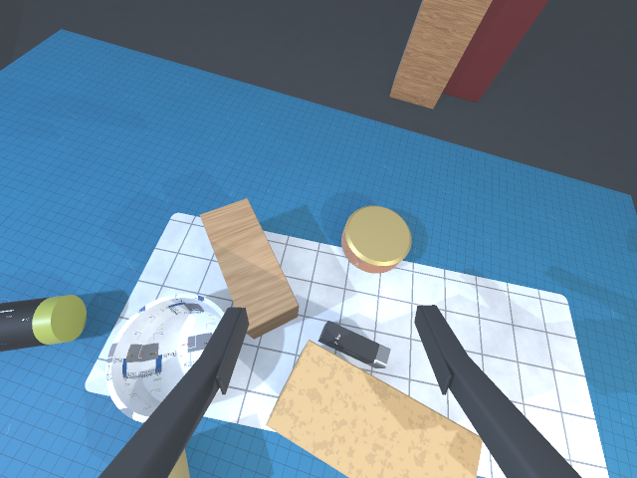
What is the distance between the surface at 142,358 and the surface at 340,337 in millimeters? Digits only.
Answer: 206
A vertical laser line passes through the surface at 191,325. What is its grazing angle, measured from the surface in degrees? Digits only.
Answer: 90
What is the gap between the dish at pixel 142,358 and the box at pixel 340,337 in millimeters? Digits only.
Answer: 84
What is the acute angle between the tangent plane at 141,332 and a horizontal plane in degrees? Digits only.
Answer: 83
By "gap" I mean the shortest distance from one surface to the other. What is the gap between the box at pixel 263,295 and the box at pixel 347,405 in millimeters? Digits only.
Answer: 36
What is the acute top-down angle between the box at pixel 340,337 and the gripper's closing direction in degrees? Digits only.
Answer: 23
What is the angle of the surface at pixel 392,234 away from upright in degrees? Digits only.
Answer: 90
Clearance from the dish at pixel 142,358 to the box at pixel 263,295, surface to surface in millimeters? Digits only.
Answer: 12
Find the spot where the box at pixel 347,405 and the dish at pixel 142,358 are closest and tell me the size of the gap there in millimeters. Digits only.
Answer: 50
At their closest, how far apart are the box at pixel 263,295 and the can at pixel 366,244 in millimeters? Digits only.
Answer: 88
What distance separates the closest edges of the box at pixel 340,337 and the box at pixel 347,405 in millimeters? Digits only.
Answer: 20
